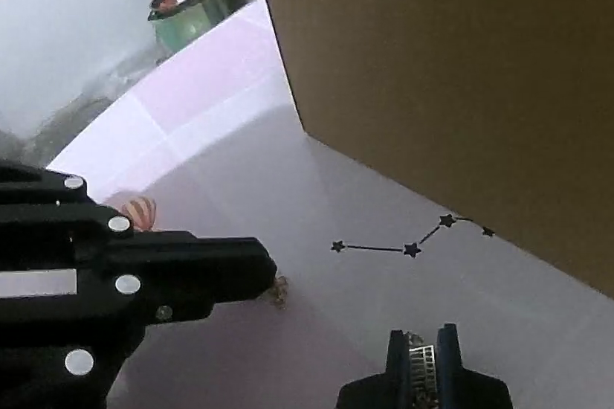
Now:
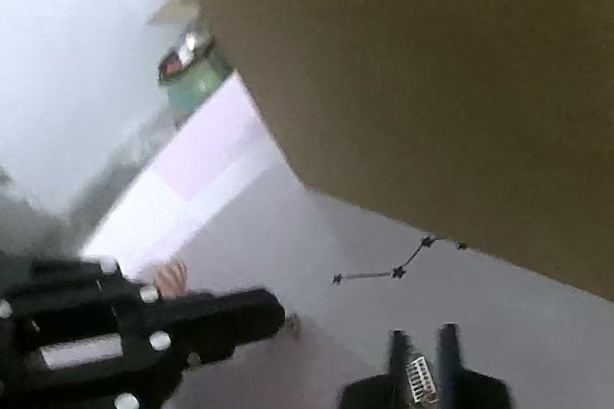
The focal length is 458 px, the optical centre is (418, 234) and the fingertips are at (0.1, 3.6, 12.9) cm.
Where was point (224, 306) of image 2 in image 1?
[207, 252]
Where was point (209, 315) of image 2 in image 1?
[188, 261]
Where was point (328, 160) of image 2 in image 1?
[344, 110]
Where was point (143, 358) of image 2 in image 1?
[103, 303]
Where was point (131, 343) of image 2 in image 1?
[90, 281]
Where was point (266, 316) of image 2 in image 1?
[254, 272]
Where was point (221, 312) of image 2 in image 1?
[202, 260]
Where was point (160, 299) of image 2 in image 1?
[131, 231]
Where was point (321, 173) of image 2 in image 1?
[332, 124]
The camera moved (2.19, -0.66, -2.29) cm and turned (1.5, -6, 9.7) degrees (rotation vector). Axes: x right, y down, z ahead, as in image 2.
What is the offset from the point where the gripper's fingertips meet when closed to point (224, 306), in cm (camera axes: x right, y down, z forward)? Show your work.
In image 1: (207, 252)
Lens distortion: significant, but it mostly cancels in the depth
Corrected for the turn = (207, 252) rotated by (-1.5, 6, -9.7) degrees = (269, 293)
Parallax in x = 269 - 224 = 45 px
Pixels from centre = 269 - 418 = -149 px
Depth = (focal length * move right - pixels from centre * move ahead) / parallax = (458 * 2.19 - (-149) * (-2.29)) / 45 = (1003.02 - 341.21) / 45 = 661.81 / 45 = 14.7 cm
Right of the camera ≈ -6.7 cm
Down from the camera ≈ 2.5 cm
From the fingertips = (right, down, depth) - fingertips = (-6.7, 2.5, 14.7) - (0.1, 3.6, 12.9) = (-6.8, -1.1, 1.8) cm
If I closed now, would that point be between the fingertips? no
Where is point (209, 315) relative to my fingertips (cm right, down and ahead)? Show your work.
In image 1: (188, 261)
Lens distortion: significant, but it mostly cancels in the depth
Corrected for the turn = (188, 261) rotated by (-1.5, 6, -9.7) degrees = (253, 304)
Parallax in x = 253 - 209 = 44 px
Pixels from centre = 253 - 418 = -165 px
Depth = (focal length * move right - pixels from centre * move ahead) / parallax = (458 * 2.19 - (-165) * (-2.29)) / 44 = (1003.02 - 377.85) / 44 = 625.17 / 44 = 14.2 cm
Right of the camera ≈ -7.0 cm
Down from the camera ≈ 2.7 cm
From the fingertips = (right, down, depth) - fingertips = (-7.0, 2.7, 14.2) - (0.1, 3.6, 12.9) = (-7.1, -0.9, 1.3) cm
If I closed now, would that point be between the fingertips? no
